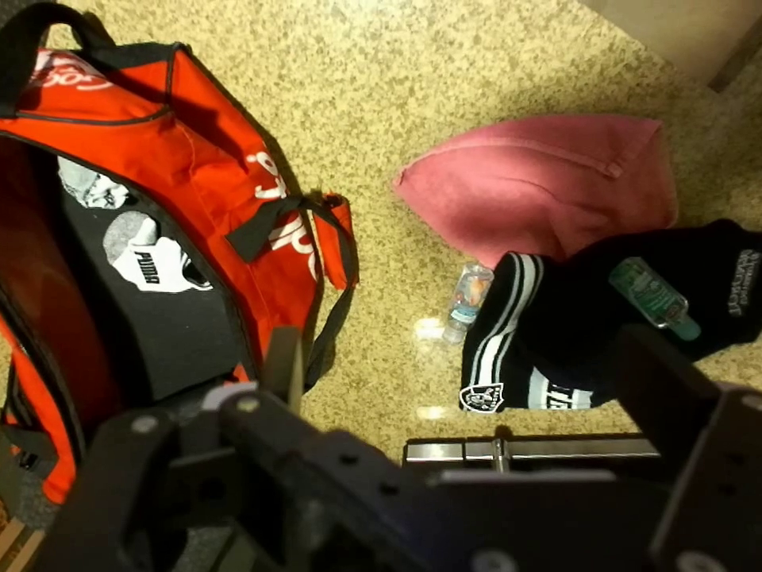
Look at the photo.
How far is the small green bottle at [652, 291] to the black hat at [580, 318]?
7.4 centimetres
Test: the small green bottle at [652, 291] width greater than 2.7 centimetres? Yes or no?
yes
